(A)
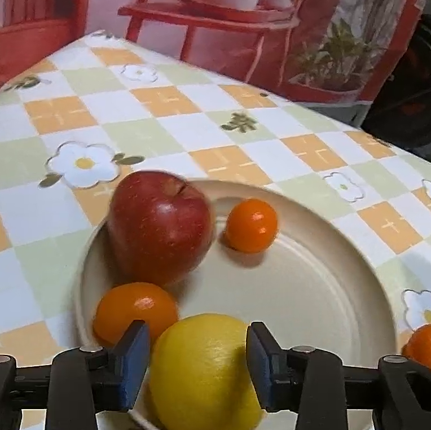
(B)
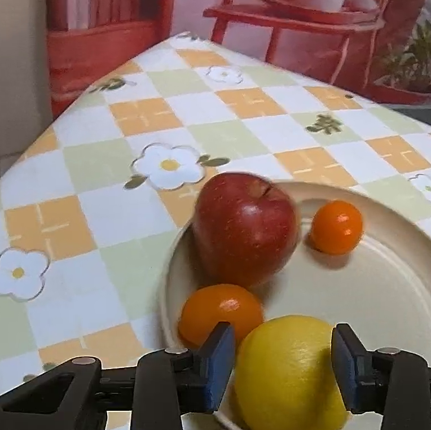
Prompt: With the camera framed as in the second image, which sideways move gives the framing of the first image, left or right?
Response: right

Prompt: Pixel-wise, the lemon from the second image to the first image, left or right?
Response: left

